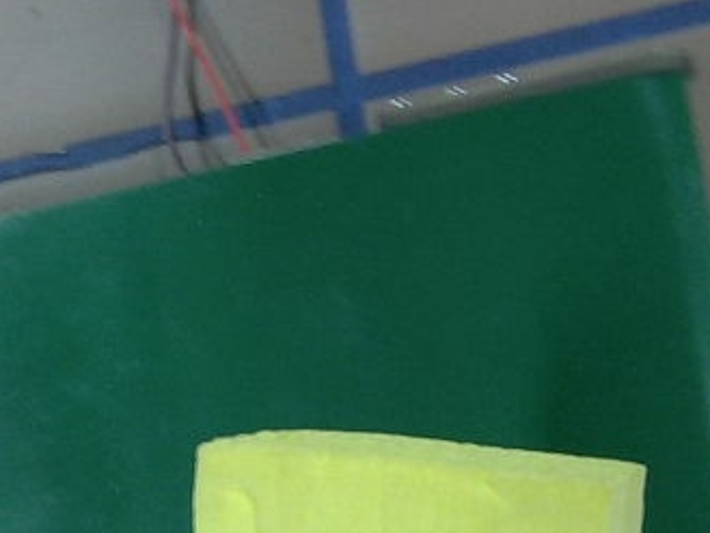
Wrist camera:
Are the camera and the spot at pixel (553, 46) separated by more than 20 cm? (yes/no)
yes

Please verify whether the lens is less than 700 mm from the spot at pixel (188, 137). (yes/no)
yes

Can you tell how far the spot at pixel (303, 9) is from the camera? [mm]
The depth is 355 mm.

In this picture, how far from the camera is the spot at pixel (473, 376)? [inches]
10.2 in from the camera.

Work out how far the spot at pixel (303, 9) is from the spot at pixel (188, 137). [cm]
They're about 5.9 cm apart.

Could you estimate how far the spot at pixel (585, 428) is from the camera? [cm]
It's roughly 25.1 cm from the lens.

